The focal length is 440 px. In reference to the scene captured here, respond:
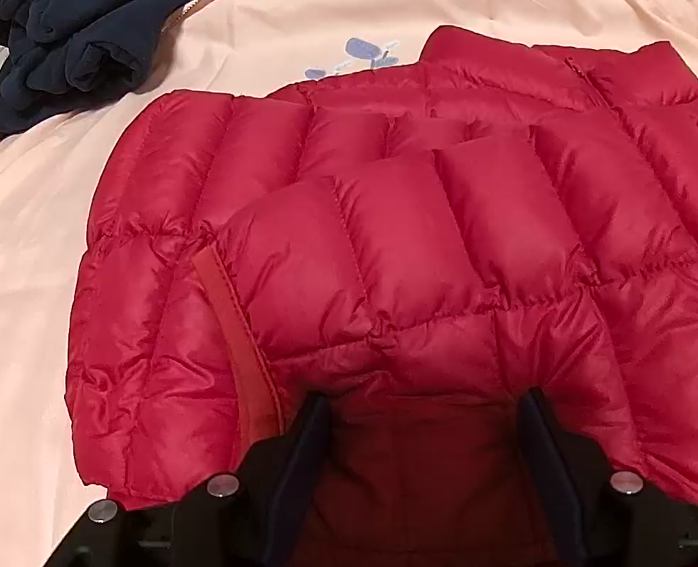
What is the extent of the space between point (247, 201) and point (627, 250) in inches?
4.91

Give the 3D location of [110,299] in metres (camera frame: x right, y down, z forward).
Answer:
(-0.084, 0.005, 0.137)

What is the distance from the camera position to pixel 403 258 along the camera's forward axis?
126 millimetres

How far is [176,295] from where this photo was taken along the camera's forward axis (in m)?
0.13

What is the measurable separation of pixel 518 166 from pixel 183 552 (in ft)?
0.47

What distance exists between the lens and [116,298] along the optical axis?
0.14 m

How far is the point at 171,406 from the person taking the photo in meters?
0.12

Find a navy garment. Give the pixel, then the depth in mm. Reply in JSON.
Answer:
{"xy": [97, 19], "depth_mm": 334}

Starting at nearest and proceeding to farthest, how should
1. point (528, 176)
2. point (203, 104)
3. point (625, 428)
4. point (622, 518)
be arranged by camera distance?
point (622, 518) < point (625, 428) < point (528, 176) < point (203, 104)

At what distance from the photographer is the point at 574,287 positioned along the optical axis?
11.6cm

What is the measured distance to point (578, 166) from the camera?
5.23 inches

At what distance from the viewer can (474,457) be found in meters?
0.10

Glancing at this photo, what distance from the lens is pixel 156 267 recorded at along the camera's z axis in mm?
138

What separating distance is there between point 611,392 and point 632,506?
0.177 feet

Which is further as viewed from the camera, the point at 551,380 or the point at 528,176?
the point at 528,176

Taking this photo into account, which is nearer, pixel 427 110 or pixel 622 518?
pixel 622 518

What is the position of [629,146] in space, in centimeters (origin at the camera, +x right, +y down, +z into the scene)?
(10.5, -5.4, 13.7)

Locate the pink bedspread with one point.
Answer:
(41, 289)

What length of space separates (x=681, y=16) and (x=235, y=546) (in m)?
0.56
